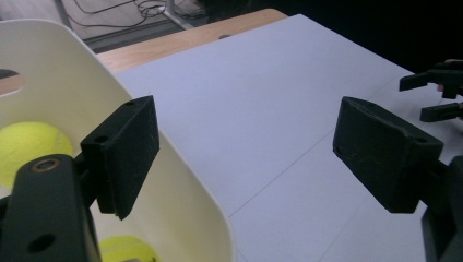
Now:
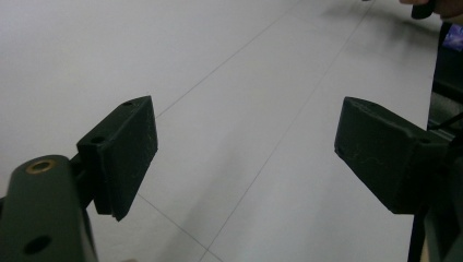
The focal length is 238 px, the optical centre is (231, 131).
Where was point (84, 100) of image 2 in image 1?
[208, 175]
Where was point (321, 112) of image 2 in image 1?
[374, 215]
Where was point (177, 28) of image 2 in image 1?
[269, 120]
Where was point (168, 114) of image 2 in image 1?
[262, 196]
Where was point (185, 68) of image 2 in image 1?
[273, 157]
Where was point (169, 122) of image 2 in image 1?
[263, 203]
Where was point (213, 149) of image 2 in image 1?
[291, 231]
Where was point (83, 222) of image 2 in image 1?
on the gripper
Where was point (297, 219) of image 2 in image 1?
out of view
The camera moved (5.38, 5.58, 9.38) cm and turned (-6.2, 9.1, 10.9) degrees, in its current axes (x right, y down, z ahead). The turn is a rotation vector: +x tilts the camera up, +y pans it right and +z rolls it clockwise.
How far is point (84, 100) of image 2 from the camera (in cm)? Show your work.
In image 1: (208, 175)
Lens distortion: small
Corrected for the turn = (208, 175) rotated by (6.2, -9.1, -10.9) degrees = (176, 157)
Parallax in x = 176 - 84 = 92 px
Pixels from centre = 176 - 231 = -55 px
Depth = (focal length * move right - pixels from centre * move ahead) / parallax = (238 * 5.38 - (-55) * 9.38) / 92 = (1280.44 - (-515.9)) / 92 = 1796.34 / 92 = 19.5 cm
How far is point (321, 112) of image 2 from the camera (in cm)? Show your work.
In image 1: (374, 215)
Lens distortion: small
Corrected for the turn = (374, 215) rotated by (6.2, -9.1, -10.9) degrees = (333, 160)
Parallax in y = 160 - 112 = 48 px
Pixels from centre = 160 - 131 = 29 px
Depth = (focal length * move down - pixels from centre * move ahead) / parallax = (238 * 5.58 - 29 * 9.38) / 48 = (1328.04 - 272.02) / 48 = 1056.02 / 48 = 22.0 cm
